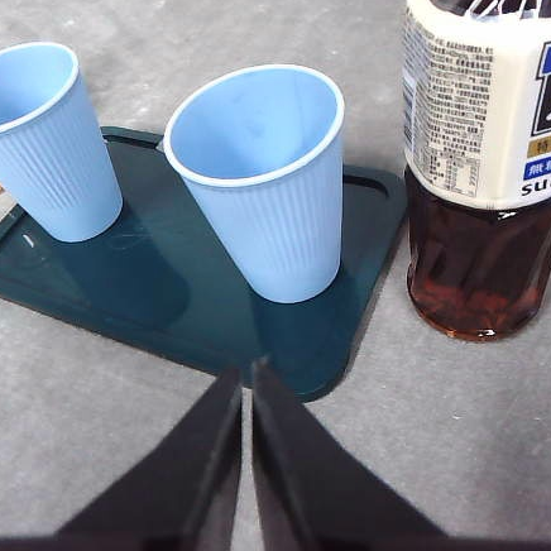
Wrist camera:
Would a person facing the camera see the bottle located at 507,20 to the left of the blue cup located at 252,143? yes
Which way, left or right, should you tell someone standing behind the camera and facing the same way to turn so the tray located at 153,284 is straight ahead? left
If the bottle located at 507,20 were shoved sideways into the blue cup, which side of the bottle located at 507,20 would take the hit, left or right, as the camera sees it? left
